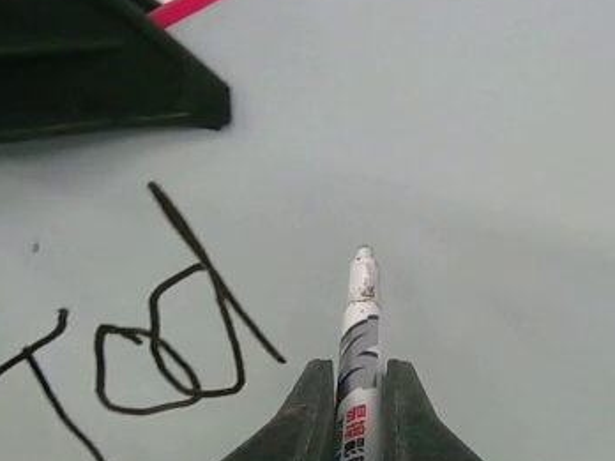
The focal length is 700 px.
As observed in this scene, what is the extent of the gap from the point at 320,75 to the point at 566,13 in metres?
0.08

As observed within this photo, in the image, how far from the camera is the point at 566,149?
234 millimetres

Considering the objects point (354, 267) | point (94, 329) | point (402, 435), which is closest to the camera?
point (402, 435)

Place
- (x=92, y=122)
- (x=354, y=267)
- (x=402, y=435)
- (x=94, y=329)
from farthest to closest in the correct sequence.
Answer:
(x=94, y=329) → (x=92, y=122) → (x=354, y=267) → (x=402, y=435)

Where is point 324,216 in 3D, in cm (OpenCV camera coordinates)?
(0.6, -0.5, 24.1)

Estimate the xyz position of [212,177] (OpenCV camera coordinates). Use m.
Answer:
(-0.030, -0.017, 0.231)

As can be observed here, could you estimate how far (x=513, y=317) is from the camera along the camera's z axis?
0.26 meters

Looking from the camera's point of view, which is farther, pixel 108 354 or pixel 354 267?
pixel 108 354

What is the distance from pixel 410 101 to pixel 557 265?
0.09 m

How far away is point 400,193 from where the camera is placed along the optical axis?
0.24 metres

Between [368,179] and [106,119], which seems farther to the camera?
[368,179]

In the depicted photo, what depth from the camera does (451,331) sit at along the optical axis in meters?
0.26

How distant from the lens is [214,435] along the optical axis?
270 mm

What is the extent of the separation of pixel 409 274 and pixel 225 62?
3.75 inches

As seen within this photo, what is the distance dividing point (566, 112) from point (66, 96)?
0.511 feet

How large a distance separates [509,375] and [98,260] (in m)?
0.16

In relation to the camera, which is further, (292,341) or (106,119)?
(292,341)

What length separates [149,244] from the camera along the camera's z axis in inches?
9.40

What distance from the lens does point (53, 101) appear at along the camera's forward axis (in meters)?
0.21

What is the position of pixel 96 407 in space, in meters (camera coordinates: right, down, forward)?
(-0.078, 0.066, 0.264)

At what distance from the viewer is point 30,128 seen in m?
0.21

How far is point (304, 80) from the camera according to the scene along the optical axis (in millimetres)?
221

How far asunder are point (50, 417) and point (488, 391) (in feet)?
0.55
